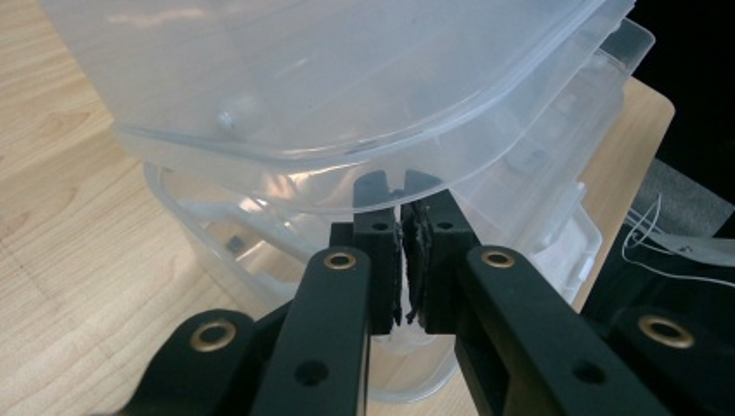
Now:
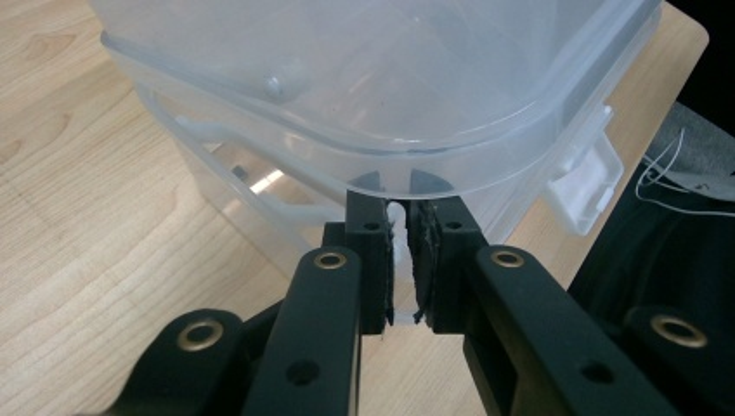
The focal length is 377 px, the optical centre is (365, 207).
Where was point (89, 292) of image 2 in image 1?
[81, 366]
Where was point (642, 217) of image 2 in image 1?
[629, 279]
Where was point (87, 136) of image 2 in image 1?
[92, 207]
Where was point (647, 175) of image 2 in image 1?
[632, 237]
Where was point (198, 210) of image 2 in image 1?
[195, 280]
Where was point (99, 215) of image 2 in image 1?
[98, 286]
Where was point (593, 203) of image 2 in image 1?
[576, 273]
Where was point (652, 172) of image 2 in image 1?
[637, 233]
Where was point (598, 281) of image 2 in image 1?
hidden
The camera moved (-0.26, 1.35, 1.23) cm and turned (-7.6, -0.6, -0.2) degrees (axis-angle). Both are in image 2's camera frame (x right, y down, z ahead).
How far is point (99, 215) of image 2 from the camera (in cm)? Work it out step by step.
In image 1: (98, 286)
Lens distortion: small
Corrected for the turn = (98, 286) rotated by (7.6, 0.6, 0.2) degrees = (109, 234)
Parallax in y = 234 - 215 = 19 px
Pixels from centre = 234 - 207 = 27 px
Depth = (focal length * move down - pixels from centre * move ahead) / parallax = (377 * 1.35 - 27 * 1.23) / 19 = (508.95 - 33.21) / 19 = 475.74 / 19 = 25.0 cm
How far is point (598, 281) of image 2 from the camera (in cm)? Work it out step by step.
In image 1: hidden, so can't triangulate
Depth by eye: about 30.3 cm
